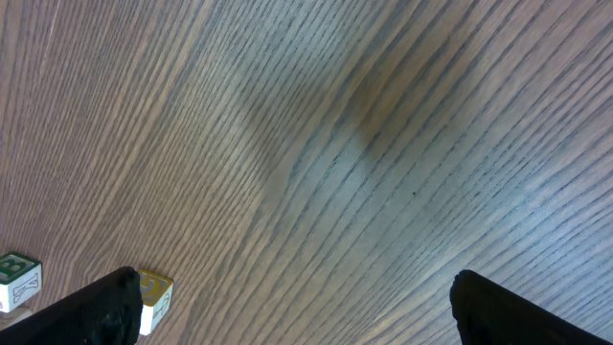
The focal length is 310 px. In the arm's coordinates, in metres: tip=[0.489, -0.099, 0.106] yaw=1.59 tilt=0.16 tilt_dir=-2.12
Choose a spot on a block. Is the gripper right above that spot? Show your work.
Block: pixel (20, 267)
Going straight down, the gripper lands at: (327, 168)
Error right in the picture: about -0.254 m
Error up in the picture: about -0.098 m
Picture right, in the arm's axes = (cos(yaw), sin(yaw)) = (cos(1.59), sin(1.59)) = (-0.019, 1.000)
Picture up, in the arm's axes = (-sin(yaw), cos(yaw)) = (-1.000, -0.019)
Move = error right * picture right + error up * picture up = -0.254 * (-0.019, 1.000) + (-0.098) * (-1.000, -0.019) = (0.103, -0.252) m
Target = tip + move = (0.489, -0.099) + (0.103, -0.252) = (0.592, -0.351) m
Length of the move = sqrt(0.103^2 + (-0.252)^2) = 0.272 m
Lined up (within 0.02 m)? 0.272 >= 0.02, so no
